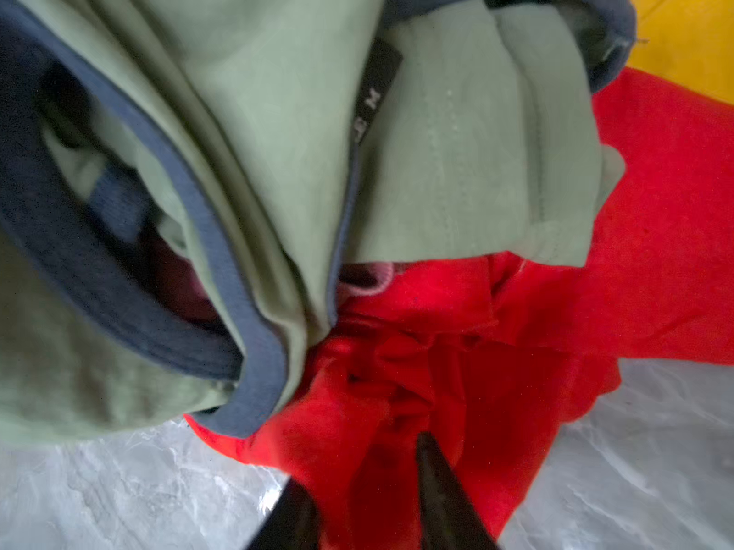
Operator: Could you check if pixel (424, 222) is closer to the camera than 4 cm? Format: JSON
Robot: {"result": false}
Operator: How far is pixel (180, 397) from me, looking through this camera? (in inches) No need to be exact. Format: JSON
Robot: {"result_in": 4}
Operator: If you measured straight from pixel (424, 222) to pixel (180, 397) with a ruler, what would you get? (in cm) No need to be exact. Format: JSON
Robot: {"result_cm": 9}
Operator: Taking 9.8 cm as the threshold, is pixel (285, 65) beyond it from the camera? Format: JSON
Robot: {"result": false}
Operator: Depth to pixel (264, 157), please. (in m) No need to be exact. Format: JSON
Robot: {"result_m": 0.07}
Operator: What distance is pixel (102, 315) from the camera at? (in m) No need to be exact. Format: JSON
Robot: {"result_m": 0.07}
